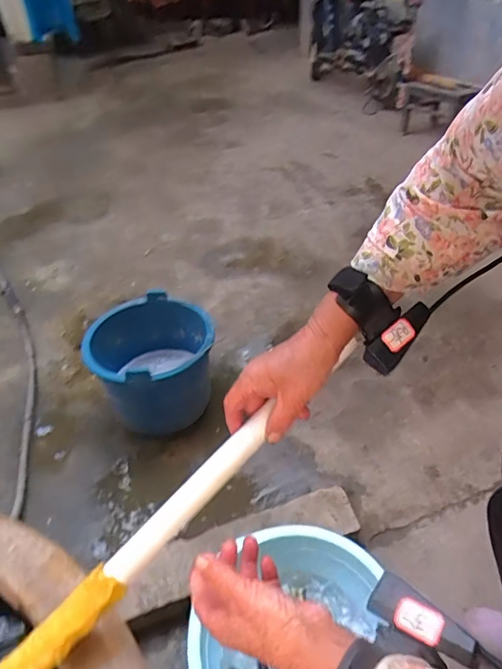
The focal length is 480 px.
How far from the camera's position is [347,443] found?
1.30 m

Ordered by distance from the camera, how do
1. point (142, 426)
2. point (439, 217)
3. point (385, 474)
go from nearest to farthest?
point (439, 217) → point (385, 474) → point (142, 426)

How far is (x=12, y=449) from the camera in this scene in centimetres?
146.0

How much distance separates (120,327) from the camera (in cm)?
139.0

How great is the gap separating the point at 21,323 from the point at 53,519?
0.91 metres

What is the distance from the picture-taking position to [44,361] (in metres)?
1.69

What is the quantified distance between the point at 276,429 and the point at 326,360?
7.8cm

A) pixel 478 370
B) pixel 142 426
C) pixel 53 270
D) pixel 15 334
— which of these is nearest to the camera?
pixel 142 426

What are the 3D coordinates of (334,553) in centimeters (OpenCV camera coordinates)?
(17.1, 44.6, 97.8)

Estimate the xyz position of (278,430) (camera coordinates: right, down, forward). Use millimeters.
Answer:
(25, 86, 433)

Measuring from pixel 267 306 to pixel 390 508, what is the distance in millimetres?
891

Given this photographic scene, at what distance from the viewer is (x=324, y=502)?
1093 mm

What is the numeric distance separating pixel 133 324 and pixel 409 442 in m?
0.86

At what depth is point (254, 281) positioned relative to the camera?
6.516 ft

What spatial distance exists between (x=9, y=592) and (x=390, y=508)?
89.0 centimetres

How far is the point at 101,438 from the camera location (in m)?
1.41

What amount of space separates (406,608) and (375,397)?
1.14 meters

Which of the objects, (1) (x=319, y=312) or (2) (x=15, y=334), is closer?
(1) (x=319, y=312)

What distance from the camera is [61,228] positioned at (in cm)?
250.6

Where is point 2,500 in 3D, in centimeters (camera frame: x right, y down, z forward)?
(-69.1, 46.2, 135.6)

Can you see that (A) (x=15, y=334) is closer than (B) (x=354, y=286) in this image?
No

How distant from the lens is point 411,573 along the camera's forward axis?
1.04 metres
